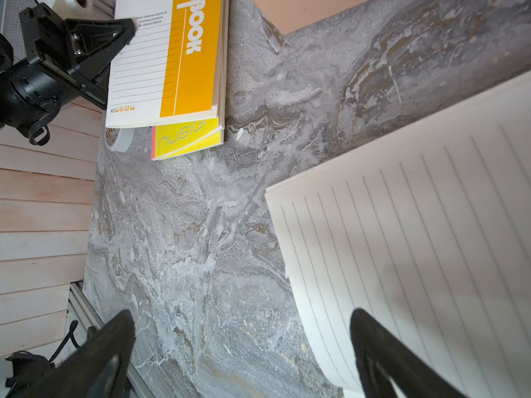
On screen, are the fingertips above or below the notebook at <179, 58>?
below
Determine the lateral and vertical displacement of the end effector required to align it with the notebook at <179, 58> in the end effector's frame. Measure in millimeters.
left: 70 mm and up: 105 mm
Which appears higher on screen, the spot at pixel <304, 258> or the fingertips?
the spot at pixel <304, 258>
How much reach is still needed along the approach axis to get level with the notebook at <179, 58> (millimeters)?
211 mm
